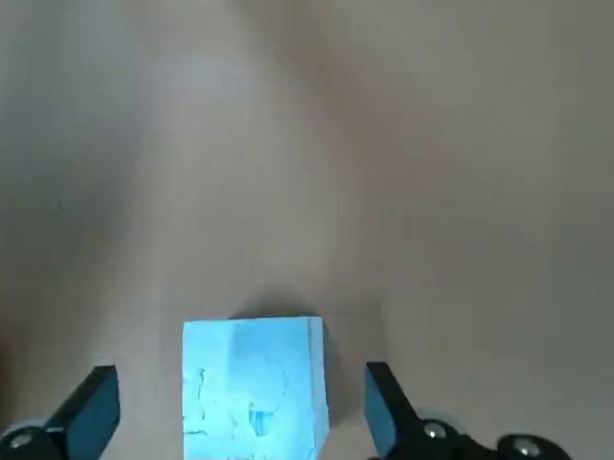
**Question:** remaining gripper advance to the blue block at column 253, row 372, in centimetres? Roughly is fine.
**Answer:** 2 cm

